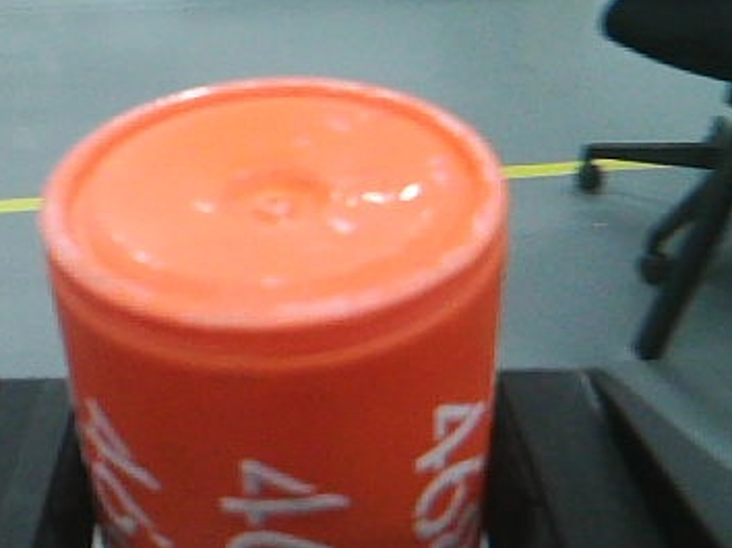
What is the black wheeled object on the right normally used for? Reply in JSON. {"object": "office chair", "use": "sitting, usually at a desk"}
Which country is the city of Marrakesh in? Marrakesh is in Morocco.
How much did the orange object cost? I can't tell the price of the orange object from the photo.
How far does the point seen at (271, 300) lie from the point of view of this shot (centimetres)? 7.9
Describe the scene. A glossy orange cylindrical object with white markings on its side fills much of the view, close to the camera. Dark gripper parts are visible on either side of it. Behind it is a grey floor with a yellow line and part of a black wheeled chair.
Pixel (369, 536) vs pixel (608, 224): is the first one nearer the camera? Write 1 for yes and 0 for no. 1
